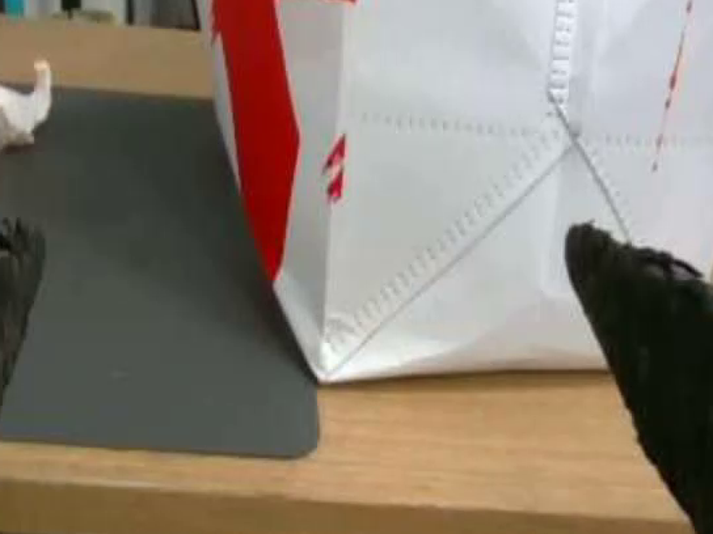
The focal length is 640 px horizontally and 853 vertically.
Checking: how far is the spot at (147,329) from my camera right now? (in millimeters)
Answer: 308 millimeters.
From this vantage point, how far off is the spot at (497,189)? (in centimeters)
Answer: 29.1 centimeters.
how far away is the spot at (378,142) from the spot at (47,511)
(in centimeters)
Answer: 17.5 centimeters.
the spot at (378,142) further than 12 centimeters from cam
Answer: Yes.
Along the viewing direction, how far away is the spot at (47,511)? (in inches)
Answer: 9.3 inches.
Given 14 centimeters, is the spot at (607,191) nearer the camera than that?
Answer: No.
